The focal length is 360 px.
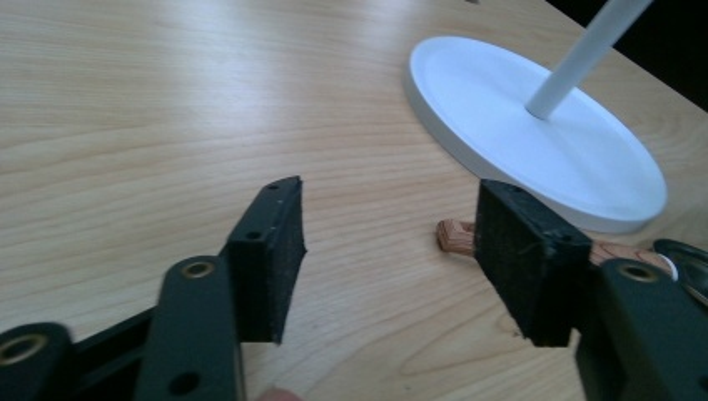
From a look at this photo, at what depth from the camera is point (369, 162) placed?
0.626 ft

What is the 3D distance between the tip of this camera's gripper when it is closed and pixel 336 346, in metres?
0.05

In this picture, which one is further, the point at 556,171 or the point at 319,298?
the point at 556,171

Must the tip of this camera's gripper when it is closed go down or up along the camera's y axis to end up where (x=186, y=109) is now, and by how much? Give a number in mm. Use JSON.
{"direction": "up", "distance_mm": 46}

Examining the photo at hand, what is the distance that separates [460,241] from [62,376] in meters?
0.14

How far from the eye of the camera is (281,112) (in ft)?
0.64

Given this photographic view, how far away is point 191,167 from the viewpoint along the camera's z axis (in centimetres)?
15.2

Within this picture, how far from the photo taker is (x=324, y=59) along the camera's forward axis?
248 mm

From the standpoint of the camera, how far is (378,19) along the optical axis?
329mm

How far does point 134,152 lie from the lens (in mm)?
148

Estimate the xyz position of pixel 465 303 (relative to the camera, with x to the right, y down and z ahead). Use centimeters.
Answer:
(4.6, 4.3, 15.1)

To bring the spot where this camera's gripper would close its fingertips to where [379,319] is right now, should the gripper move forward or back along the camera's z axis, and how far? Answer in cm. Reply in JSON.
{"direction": "forward", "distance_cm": 2.2}

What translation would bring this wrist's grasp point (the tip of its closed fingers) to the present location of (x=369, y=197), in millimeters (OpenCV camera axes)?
(-2, -3, 63)

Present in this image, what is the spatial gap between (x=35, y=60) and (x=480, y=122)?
239mm

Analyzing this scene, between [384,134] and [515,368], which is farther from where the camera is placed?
[384,134]

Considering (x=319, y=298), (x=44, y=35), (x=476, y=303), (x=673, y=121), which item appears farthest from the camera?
(x=673, y=121)

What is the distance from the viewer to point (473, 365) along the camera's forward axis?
134 millimetres

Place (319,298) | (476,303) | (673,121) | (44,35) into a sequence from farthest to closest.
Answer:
(673,121) → (44,35) → (476,303) → (319,298)

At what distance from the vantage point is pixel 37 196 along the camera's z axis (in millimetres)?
124

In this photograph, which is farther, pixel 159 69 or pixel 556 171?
pixel 556 171

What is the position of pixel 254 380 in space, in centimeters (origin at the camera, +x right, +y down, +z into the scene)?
(-3.0, 5.4, 10.8)

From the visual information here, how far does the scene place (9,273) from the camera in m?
0.11

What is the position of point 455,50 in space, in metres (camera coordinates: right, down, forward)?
(0.085, -0.126, 0.305)

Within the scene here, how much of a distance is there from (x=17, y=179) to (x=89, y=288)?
0.171 feet

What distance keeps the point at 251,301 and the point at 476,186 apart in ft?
0.54

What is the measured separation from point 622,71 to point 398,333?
0.56 metres

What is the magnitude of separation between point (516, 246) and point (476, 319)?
76mm
